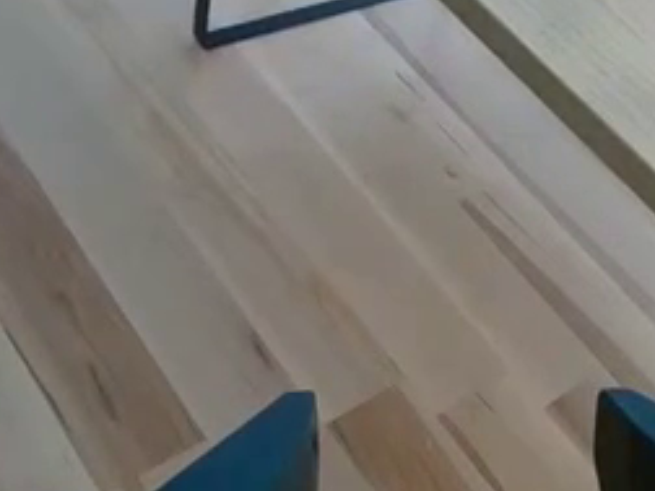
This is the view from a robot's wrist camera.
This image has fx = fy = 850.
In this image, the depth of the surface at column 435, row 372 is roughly 36.9 cm.
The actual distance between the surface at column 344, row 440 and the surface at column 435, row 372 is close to 5.5 cm.
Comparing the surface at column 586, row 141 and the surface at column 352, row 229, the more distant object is the surface at column 352, row 229.
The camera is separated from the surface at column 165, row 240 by 38.4 cm.
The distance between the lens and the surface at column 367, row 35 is 51.0 cm.
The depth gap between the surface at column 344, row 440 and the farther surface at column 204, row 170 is 7.5 cm.
